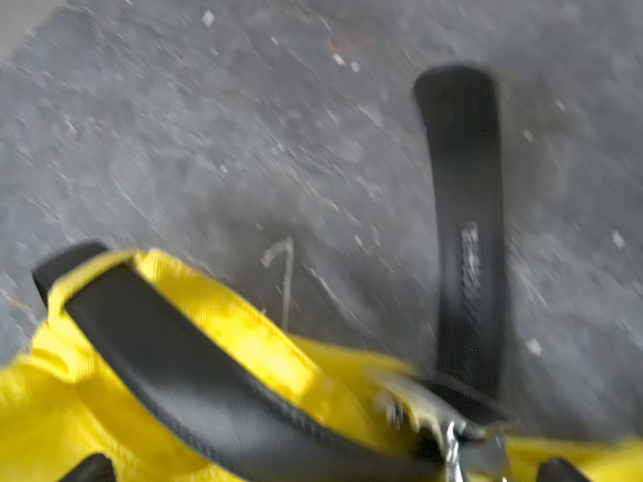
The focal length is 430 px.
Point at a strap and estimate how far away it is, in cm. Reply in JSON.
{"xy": [468, 334], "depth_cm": 23.4}
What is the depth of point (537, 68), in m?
0.262
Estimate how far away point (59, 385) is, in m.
0.203
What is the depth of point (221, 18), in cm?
35.3
